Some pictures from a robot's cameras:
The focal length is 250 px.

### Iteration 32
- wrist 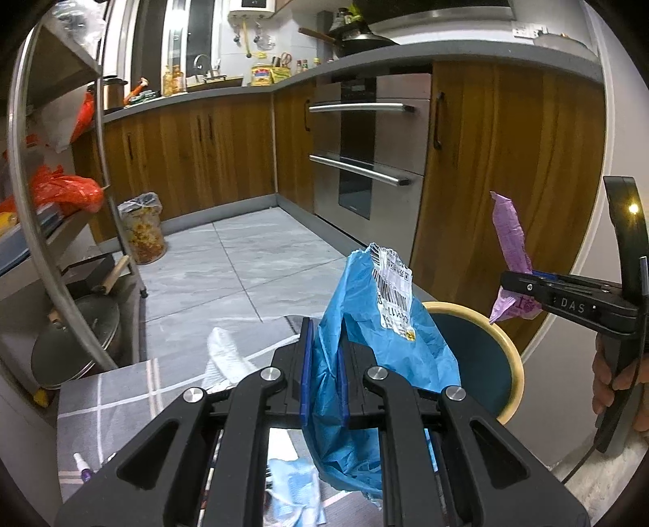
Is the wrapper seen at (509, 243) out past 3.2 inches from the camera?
Yes.

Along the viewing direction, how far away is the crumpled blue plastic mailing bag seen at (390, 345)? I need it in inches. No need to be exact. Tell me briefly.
That's 5 inches.


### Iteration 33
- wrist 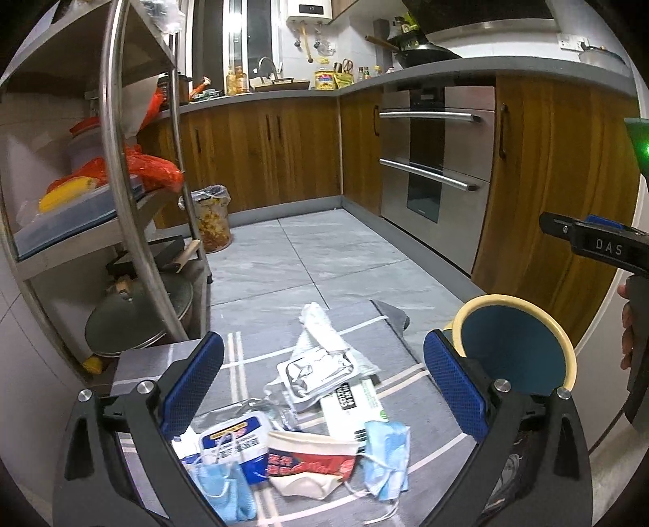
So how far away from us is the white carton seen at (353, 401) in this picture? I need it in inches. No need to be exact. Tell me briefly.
Close to 11 inches.

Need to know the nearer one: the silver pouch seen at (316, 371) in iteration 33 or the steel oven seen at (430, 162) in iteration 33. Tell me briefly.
The silver pouch is nearer.

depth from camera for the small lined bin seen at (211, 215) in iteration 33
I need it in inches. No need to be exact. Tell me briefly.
I'd estimate 44 inches.

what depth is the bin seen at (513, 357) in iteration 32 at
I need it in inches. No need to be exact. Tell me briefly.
Estimated at 12 inches.

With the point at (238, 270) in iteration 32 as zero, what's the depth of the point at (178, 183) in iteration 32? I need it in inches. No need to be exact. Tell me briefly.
8 inches behind.

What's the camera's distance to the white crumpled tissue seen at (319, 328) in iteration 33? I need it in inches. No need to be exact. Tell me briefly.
Its depth is about 14 inches.

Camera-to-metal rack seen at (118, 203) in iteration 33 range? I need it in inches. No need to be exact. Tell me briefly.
11 inches or so.

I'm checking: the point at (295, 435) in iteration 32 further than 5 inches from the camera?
Yes.

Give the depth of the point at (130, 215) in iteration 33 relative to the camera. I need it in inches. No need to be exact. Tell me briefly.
That's 11 inches.

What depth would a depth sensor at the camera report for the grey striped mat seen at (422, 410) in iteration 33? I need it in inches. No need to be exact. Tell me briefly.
I'd estimate 11 inches.

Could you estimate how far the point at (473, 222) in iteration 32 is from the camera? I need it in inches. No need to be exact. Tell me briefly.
Around 20 inches.

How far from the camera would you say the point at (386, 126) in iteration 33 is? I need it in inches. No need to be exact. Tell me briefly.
Maybe 38 inches.

